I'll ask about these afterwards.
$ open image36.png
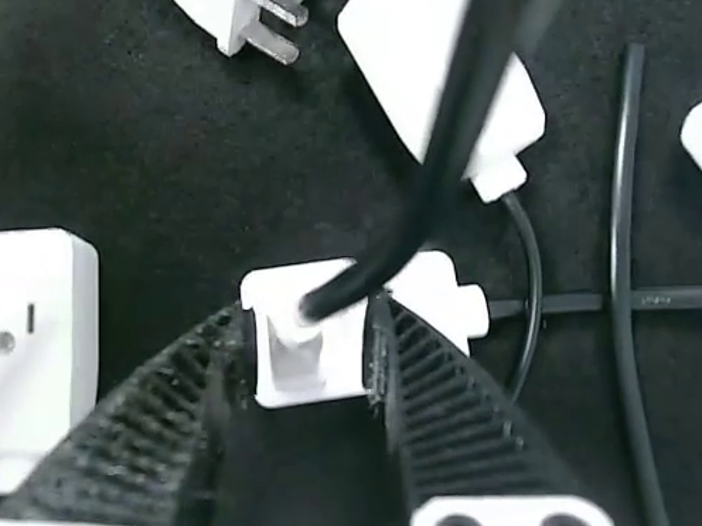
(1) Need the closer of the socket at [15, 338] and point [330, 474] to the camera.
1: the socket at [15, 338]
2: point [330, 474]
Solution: 1: the socket at [15, 338]
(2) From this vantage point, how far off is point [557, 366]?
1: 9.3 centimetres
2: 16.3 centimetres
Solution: 2: 16.3 centimetres
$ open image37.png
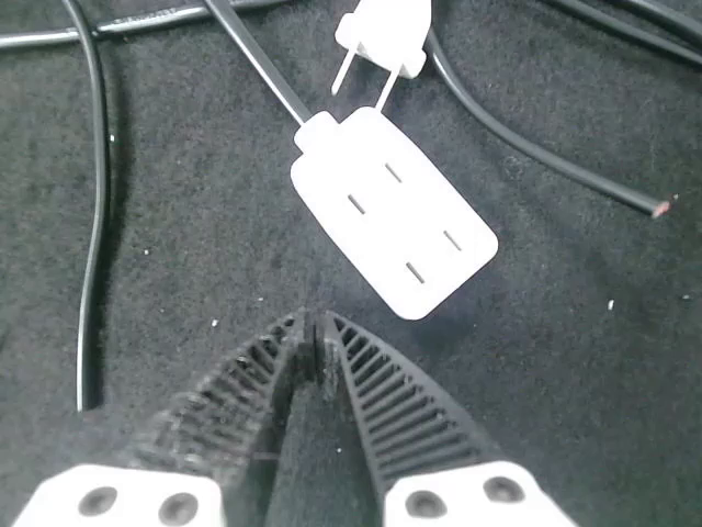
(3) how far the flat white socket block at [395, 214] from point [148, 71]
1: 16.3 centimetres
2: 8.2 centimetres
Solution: 2: 8.2 centimetres
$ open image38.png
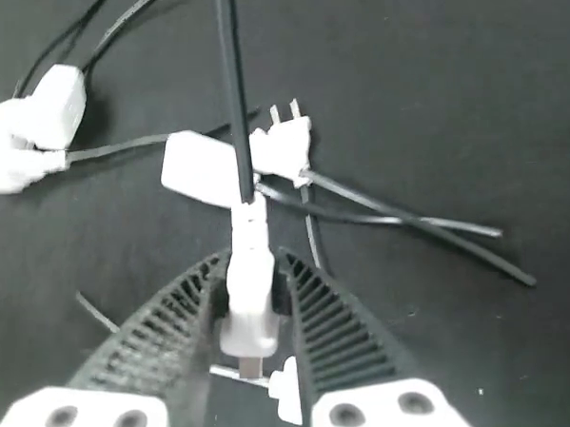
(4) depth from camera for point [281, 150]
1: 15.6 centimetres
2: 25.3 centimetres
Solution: 2: 25.3 centimetres
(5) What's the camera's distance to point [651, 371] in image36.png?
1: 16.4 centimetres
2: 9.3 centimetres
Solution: 1: 16.4 centimetres
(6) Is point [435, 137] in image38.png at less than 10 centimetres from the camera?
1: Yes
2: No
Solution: 2: No
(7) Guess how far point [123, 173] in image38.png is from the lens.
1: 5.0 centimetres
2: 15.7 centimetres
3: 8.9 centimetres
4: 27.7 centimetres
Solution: 4: 27.7 centimetres
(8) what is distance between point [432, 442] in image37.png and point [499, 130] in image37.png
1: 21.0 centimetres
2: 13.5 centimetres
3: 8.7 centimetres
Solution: 3: 8.7 centimetres
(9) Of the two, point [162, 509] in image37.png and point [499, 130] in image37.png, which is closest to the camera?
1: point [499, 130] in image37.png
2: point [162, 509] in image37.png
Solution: 2: point [162, 509] in image37.png
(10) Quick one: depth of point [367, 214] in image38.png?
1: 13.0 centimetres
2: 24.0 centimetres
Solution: 2: 24.0 centimetres
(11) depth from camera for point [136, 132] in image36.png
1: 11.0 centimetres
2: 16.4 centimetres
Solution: 2: 16.4 centimetres
